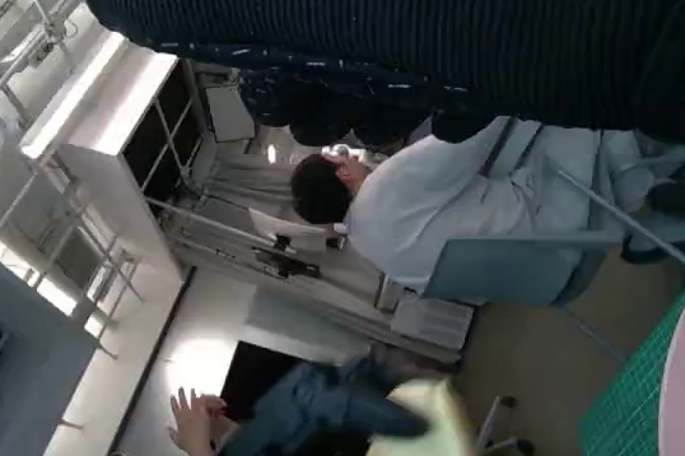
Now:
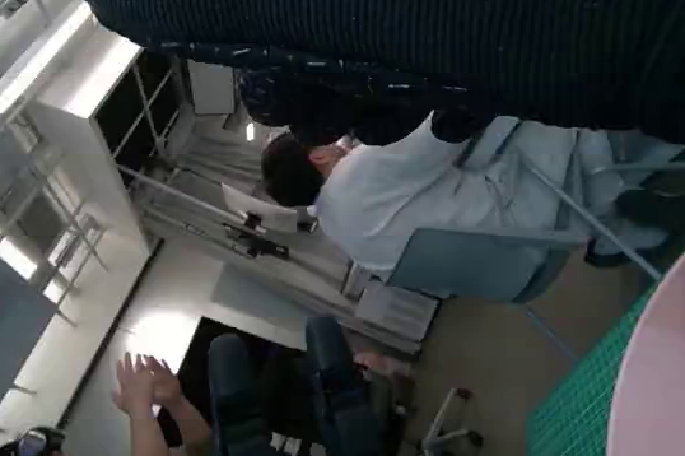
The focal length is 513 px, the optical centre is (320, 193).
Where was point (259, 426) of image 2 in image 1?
moved
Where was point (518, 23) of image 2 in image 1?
on the gripper
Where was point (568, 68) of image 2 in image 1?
on the gripper
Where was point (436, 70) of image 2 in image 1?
on the gripper
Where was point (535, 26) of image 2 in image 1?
on the gripper
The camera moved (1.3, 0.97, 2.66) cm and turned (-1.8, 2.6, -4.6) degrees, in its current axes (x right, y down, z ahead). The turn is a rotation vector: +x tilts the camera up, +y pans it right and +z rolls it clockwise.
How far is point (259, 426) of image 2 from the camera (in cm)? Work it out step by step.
Same point in image 1: it moved, so can't triangulate
Depth by eye: about 13.5 cm
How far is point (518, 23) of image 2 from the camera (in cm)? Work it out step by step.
Same point in image 1: it moves with the camera, so can't triangulate
Depth by eye: about 7.3 cm
